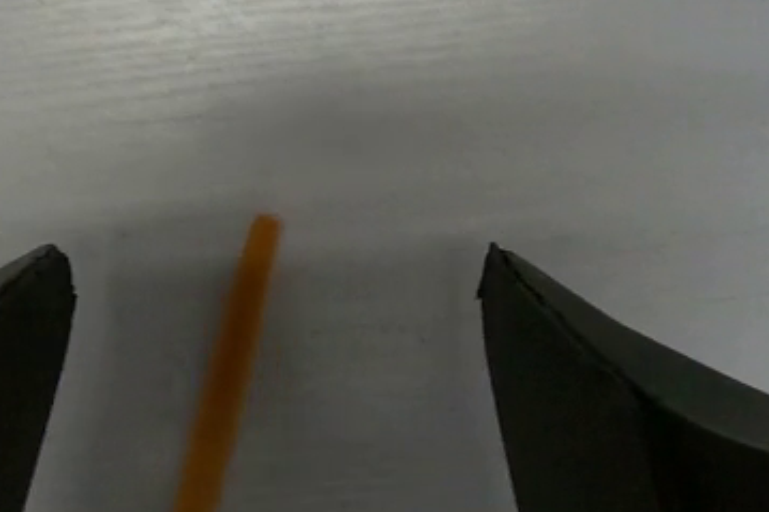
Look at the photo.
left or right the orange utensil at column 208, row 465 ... left
